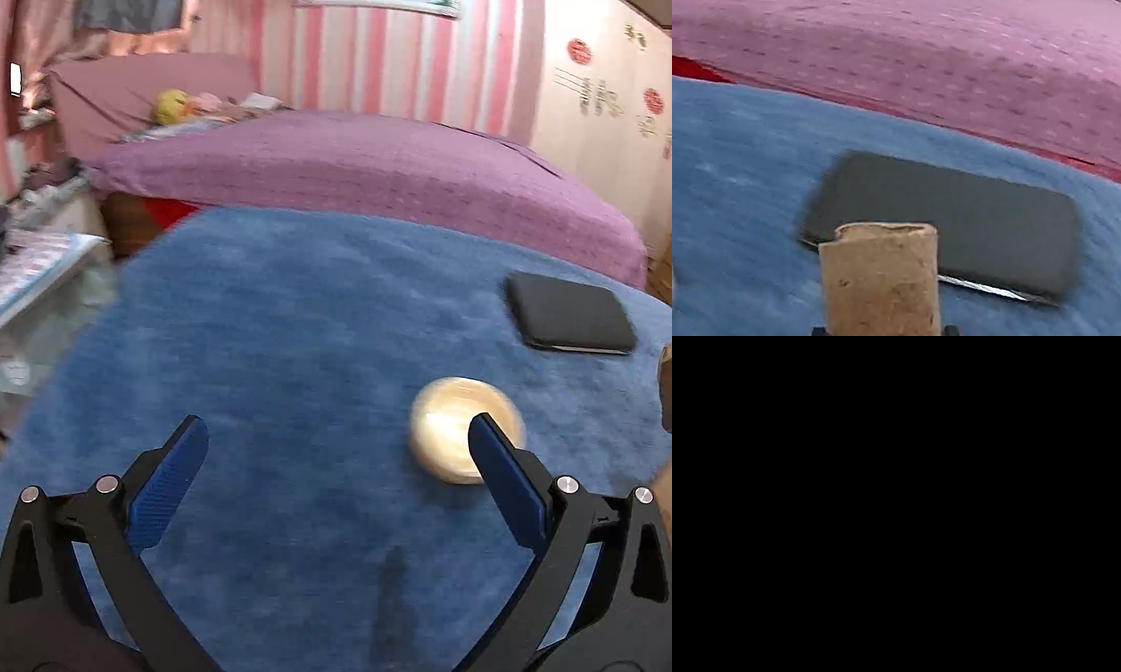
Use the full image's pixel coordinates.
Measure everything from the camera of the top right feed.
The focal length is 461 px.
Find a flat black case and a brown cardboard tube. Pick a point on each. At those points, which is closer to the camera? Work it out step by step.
Flat black case: at (955, 238), depth: about 24.4 cm
Brown cardboard tube: at (884, 326), depth: about 10.4 cm
Comparison: 10.4 < 24.4
Answer: brown cardboard tube
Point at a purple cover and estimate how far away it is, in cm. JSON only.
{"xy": [993, 50], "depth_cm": 79.8}
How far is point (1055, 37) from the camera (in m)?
0.83
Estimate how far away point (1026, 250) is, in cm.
23.7
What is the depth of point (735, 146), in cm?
32.6
